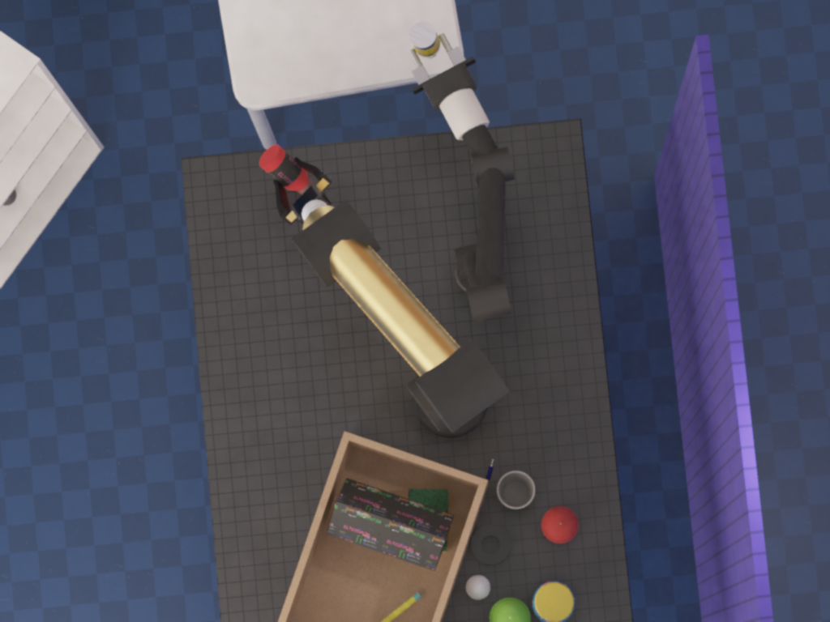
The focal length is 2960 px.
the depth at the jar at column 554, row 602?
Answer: Close to 5.01 meters.
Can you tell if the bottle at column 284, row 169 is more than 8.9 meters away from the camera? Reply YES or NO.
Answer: NO
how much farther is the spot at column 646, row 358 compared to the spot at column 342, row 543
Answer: My estimate is 0.79 meters.
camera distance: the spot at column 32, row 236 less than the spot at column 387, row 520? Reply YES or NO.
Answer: NO
